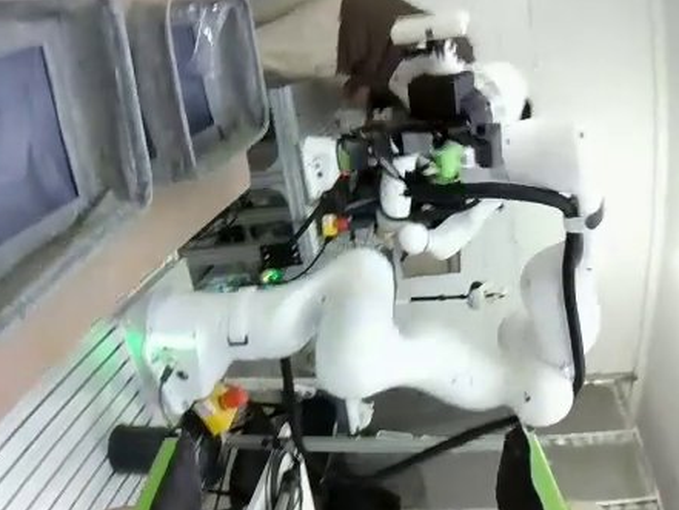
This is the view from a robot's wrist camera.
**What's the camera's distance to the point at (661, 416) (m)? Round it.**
3.3 meters.

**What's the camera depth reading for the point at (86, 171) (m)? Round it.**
0.5 meters.

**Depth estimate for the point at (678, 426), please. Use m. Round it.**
3.0 meters.

